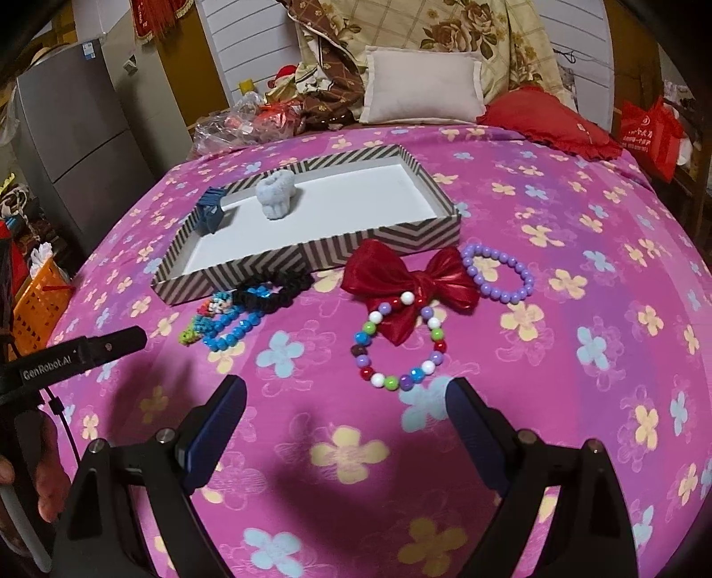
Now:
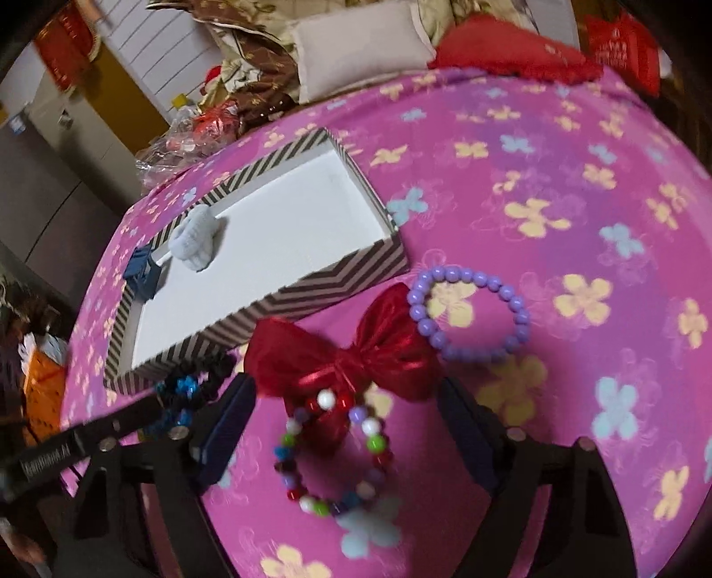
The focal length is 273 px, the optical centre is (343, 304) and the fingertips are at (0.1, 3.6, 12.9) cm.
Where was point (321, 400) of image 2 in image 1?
[404, 297]
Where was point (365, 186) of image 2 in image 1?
[434, 188]
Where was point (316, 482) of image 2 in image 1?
[384, 363]
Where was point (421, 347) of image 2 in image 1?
[469, 282]
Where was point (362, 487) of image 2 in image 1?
[425, 364]
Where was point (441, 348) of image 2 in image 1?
[481, 285]
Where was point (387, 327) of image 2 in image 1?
[448, 266]
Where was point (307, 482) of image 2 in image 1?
[375, 365]
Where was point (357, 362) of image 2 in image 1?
[431, 280]
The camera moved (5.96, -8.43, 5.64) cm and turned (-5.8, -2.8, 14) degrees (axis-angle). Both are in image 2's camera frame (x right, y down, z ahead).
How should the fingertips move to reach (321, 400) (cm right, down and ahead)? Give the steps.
In image 1: (404, 297)
Lens distortion: small
Without the rotation = (404, 297) rotated by (5.8, 2.8, -14) degrees = (412, 253)
Disparity in y = 253 - 400 = -147 px
Pixels from centre = 253 - 304 = -51 px
Depth = (focal length * move down - pixels from centre * move ahead) / disparity = (273 * (-8.43) - (-51) * 5.64) / (-147) = (-2301.39 - (-287.64)) / (-147) = -2013.75 / (-147) = 13.7 cm
Right of the camera: about -1.2 cm
Down from the camera: about 5.1 cm
From the fingertips = (right, down, depth) - fingertips = (-1.2, 5.1, 13.7) - (0.1, 3.6, 12.9) = (-1.3, 1.5, 0.8) cm
Would closing now pinch that exact spot? maybe
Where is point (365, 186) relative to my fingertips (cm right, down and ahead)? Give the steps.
In image 1: (434, 188)
Lens distortion: too large to triangulate
Estimated depth: about 19.2 cm
Right of the camera: about 1.7 cm
Down from the camera: about -8.9 cm
From the fingertips = (right, down, depth) - fingertips = (1.7, -8.9, 19.2) - (0.1, 3.6, 12.9) = (1.6, -12.5, 6.3) cm
Would closing now pinch that exact spot? no
